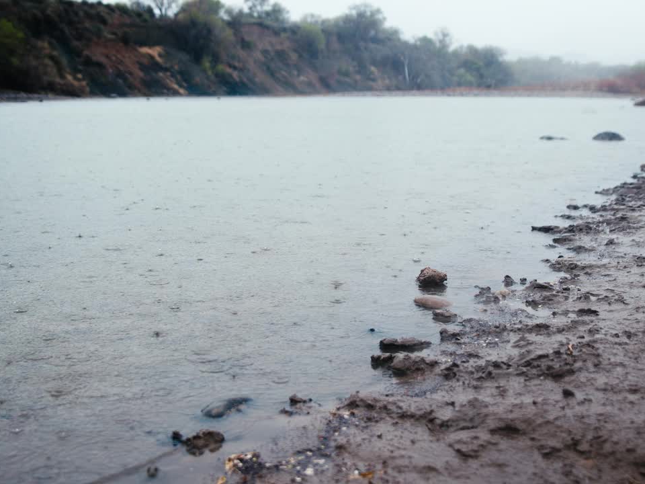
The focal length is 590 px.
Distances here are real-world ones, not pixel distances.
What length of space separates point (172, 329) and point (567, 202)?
7042 millimetres

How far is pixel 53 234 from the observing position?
7.29m

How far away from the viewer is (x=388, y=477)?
8.44 ft

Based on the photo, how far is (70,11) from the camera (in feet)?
182

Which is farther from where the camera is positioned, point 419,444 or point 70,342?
point 70,342

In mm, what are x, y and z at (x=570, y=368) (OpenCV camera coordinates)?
(1451, 743, 3398)

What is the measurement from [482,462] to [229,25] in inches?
3278

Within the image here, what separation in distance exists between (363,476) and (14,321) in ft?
10.6

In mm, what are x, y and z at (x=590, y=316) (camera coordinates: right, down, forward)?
(1979, 554, 4279)

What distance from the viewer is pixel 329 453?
280 centimetres

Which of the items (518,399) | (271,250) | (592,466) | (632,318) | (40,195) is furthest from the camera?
(40,195)

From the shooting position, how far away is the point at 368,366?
12.5ft

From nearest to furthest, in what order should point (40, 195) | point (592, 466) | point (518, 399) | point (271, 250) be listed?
1. point (592, 466)
2. point (518, 399)
3. point (271, 250)
4. point (40, 195)

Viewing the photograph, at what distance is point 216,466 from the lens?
2762 millimetres

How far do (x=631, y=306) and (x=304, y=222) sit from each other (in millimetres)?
4475

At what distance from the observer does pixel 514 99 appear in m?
76.0

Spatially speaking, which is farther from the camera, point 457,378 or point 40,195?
point 40,195

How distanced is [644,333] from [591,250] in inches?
99.6

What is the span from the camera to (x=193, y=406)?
3.35 meters

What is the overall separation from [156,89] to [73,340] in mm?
56502

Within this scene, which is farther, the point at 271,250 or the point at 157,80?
the point at 157,80

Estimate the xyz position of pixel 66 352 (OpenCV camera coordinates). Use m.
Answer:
(-1.72, 0.74, 4.06)

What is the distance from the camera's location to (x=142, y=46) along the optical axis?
5997 centimetres
